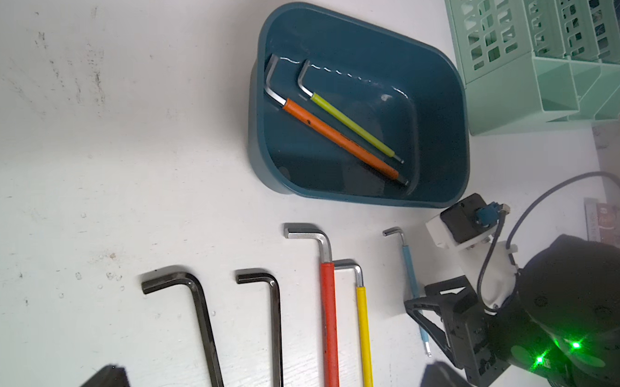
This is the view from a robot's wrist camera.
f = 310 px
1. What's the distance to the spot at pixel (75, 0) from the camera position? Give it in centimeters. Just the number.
25.1
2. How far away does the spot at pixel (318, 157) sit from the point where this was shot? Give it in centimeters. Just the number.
34.3
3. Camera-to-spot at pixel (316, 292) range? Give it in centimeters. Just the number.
32.3
